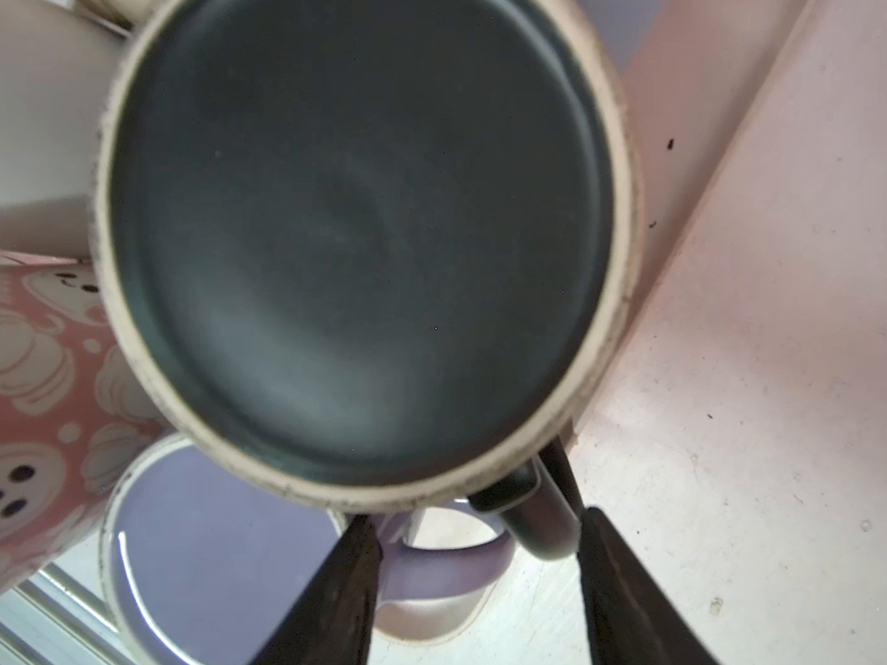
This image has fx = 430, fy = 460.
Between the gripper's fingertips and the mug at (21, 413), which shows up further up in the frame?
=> In the frame, the mug at (21, 413) appears further up.
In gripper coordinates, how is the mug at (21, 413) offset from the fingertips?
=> Roughly 10.5 cm to the left, 1.7 cm up and 1.7 cm forward.
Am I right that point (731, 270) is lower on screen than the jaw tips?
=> No.
